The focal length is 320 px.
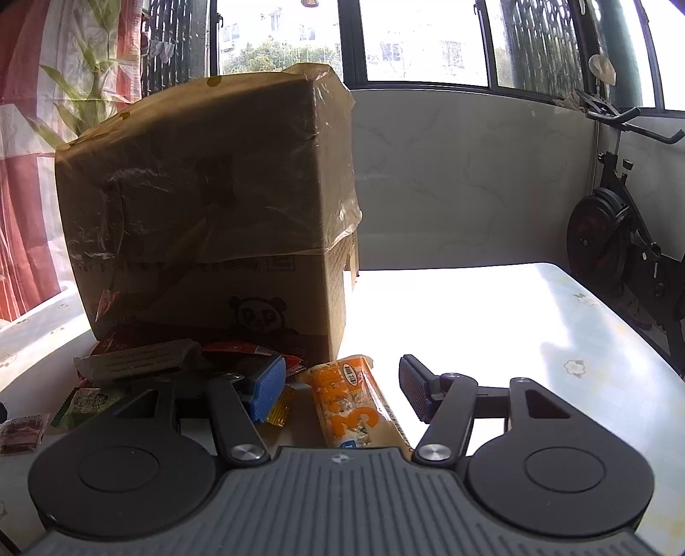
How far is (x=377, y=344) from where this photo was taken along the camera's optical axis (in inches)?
11.03

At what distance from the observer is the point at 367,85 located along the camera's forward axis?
1370 millimetres

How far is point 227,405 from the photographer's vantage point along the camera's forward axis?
7.5cm

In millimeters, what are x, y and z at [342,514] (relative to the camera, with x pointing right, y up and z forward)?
(0, -37, 41)

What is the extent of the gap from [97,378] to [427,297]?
0.346 meters

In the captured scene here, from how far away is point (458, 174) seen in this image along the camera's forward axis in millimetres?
1395

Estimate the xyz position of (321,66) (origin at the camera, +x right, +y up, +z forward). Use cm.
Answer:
(-1.2, 13.7, 17.1)

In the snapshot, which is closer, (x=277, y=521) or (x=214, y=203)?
(x=277, y=521)

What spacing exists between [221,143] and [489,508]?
0.218m

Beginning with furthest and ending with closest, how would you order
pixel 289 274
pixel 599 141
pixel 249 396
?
pixel 599 141 → pixel 289 274 → pixel 249 396

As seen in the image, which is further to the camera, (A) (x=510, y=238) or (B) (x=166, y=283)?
(A) (x=510, y=238)

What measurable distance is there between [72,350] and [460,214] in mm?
1554

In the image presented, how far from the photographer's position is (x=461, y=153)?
1354 millimetres

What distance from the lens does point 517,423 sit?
0.062 meters

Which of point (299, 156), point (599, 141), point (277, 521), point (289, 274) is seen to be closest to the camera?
point (277, 521)

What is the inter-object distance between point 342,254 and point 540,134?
1.606 m

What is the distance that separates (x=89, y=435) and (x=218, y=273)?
7.13 inches

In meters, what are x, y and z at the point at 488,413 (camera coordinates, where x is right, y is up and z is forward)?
(0.044, -0.040, 0.083)

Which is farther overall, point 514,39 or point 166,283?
point 514,39

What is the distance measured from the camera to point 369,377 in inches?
7.57

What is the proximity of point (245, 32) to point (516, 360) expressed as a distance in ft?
6.029

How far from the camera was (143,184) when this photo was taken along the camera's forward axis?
203 mm

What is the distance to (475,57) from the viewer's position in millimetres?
1272
